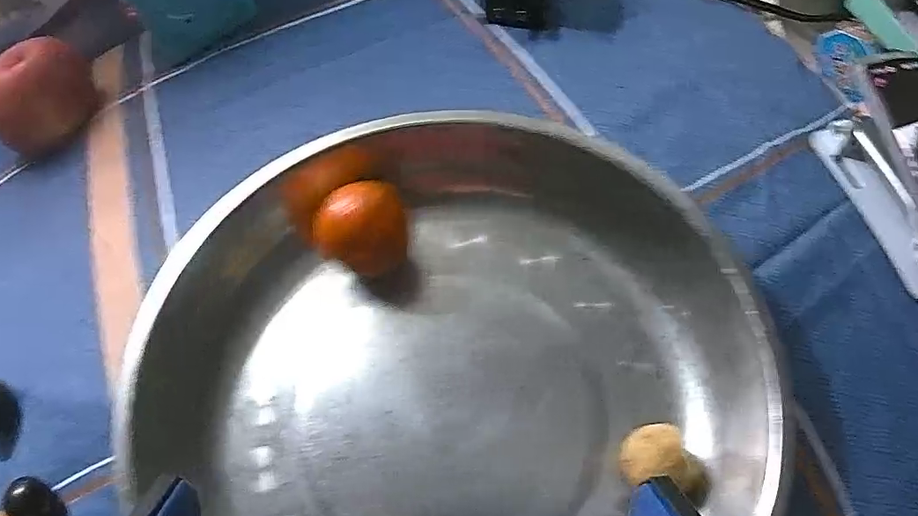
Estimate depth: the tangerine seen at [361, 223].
0.194 meters.
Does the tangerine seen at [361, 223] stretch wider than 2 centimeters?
Yes.
